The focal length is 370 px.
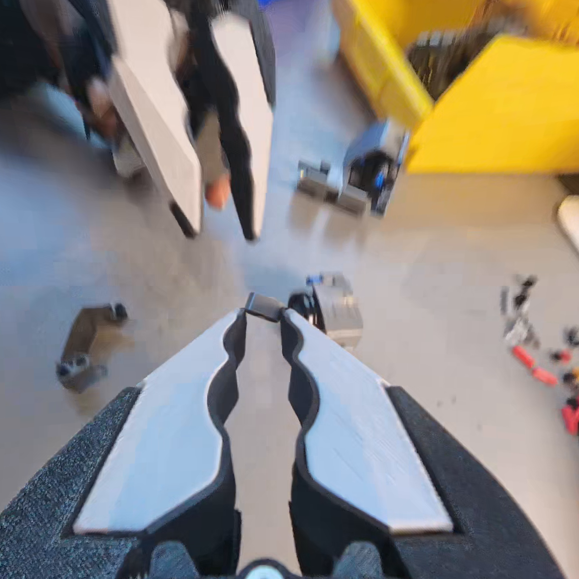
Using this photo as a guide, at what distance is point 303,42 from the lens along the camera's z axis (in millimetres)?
431

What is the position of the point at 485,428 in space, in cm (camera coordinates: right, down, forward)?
(12.0, 8.8, 22.3)

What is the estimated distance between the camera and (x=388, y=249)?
290 millimetres

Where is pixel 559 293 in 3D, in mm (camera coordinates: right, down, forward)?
(215, 9, 313)

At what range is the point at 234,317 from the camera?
12.4cm

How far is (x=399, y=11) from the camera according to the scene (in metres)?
0.44

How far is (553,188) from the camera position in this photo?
39.8cm

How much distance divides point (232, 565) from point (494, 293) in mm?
261

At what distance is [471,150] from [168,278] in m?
0.28

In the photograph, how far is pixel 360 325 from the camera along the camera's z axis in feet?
0.68

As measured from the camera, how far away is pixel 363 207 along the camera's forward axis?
282 millimetres

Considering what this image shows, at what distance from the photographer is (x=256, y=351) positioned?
8.37 inches

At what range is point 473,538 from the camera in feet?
0.19

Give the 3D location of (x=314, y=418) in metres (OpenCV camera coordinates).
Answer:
(0.006, 0.032, 0.086)
